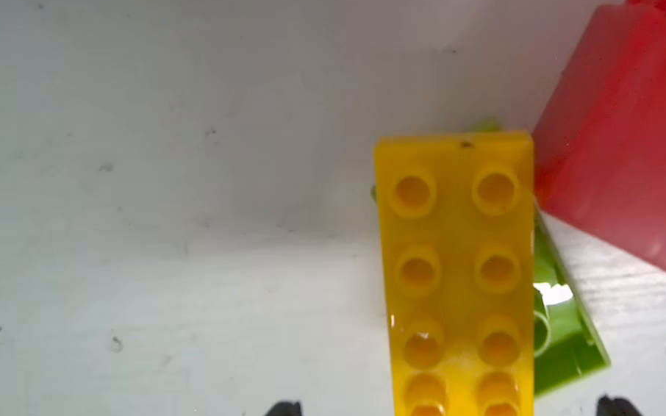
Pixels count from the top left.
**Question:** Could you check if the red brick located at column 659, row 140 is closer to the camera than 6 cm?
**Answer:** no

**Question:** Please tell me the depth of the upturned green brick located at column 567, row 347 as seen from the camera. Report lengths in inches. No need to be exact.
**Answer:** approx. 5 in

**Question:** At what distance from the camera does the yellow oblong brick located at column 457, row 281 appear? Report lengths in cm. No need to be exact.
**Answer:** approx. 10 cm

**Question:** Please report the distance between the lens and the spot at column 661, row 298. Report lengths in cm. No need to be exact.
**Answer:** approx. 12 cm

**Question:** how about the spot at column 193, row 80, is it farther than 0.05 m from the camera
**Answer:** yes

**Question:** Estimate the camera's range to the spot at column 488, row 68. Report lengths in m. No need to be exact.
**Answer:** approx. 0.11 m

